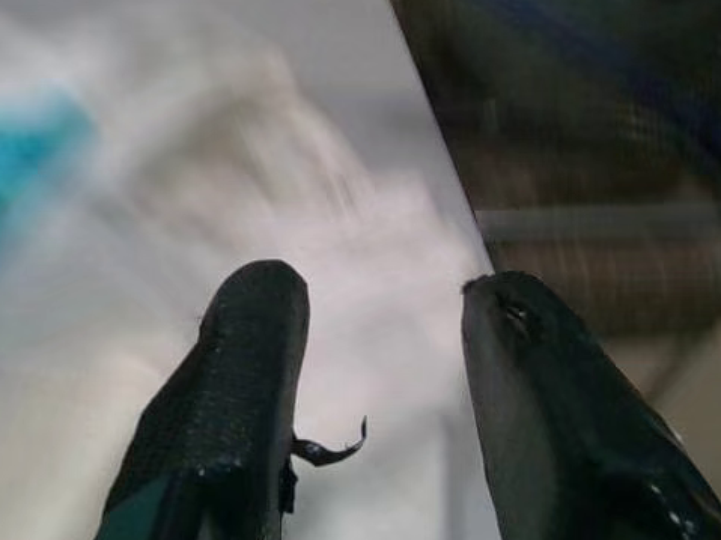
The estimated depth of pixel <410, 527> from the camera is 15.9 cm.
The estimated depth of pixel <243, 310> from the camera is 7.9 cm.
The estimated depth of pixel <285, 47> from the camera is 36.0 cm.
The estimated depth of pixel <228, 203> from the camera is 25.0 cm.
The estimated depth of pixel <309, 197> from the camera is 26.4 cm.
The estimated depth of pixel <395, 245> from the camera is 24.8 cm.
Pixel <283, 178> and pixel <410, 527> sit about 16.2 cm from each other.
